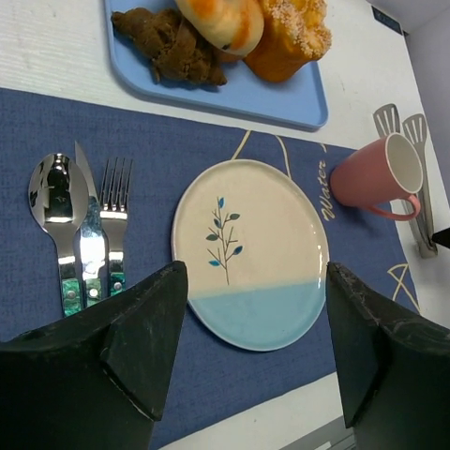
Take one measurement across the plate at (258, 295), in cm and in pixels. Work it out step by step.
Real span ≈ 20.8 cm
Edge pixels: (220, 163), (284, 346)
Span in the image = √((284 - 220)² + (346 - 163)²) = 194 px
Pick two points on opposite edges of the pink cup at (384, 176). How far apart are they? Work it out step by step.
Real span ≈ 11.9 cm
Edge pixels: (331, 176), (422, 176)
Span in the image = 422 - 331 = 91 px
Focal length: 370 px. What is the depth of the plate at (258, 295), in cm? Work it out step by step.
Depth = focal length × real span / span in the image = 370 × 20.8 / 194 = 39.7 cm
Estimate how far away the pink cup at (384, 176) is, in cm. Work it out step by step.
Depth = focal length × real span / span in the image = 370 × 11.9 / 91 = 48.4 cm
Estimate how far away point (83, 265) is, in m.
0.292
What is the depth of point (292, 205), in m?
0.456
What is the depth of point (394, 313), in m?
0.091
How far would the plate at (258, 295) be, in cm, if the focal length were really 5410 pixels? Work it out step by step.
Depth = focal length × real span / span in the image = 5410 × 20.8 / 194 = 580.0 cm
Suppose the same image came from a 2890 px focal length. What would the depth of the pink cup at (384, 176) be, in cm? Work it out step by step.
Depth = focal length × real span / span in the image = 2890 × 11.9 / 91 = 377.9 cm
